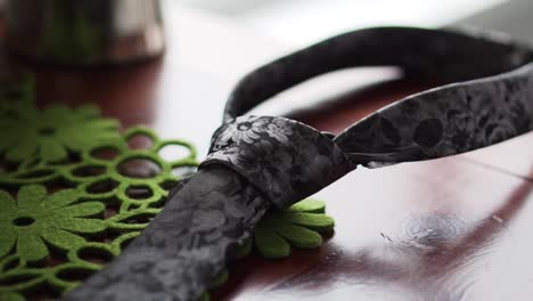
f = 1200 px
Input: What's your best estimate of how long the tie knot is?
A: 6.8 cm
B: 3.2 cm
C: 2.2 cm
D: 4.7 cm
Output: D
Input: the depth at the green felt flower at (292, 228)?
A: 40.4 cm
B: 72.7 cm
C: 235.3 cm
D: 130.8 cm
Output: A
